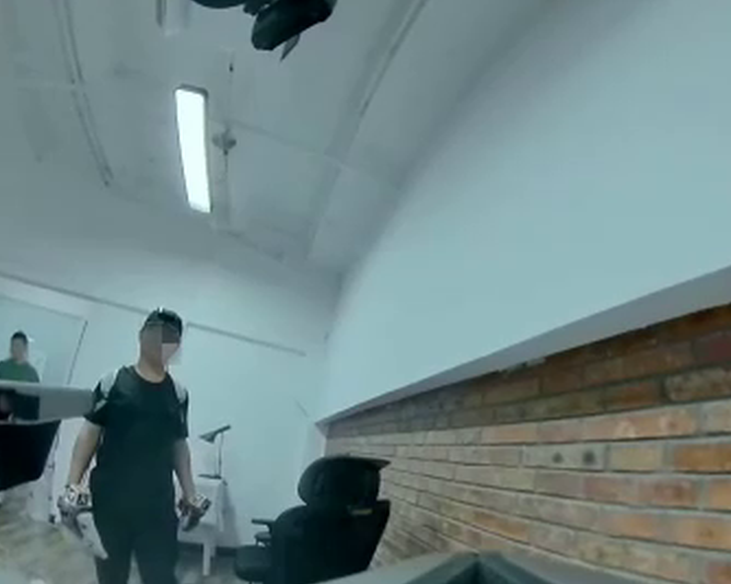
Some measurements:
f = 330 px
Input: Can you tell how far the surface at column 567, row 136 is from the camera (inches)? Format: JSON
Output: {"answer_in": 28.5}
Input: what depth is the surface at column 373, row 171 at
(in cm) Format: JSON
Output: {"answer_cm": 265.7}
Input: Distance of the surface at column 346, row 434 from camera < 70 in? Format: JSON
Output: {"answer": false}
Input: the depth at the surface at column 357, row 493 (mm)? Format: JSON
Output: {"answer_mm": 908}
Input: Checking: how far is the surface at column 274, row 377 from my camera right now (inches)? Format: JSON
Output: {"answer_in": 135.0}
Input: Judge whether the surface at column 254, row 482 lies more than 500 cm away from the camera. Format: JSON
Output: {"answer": false}
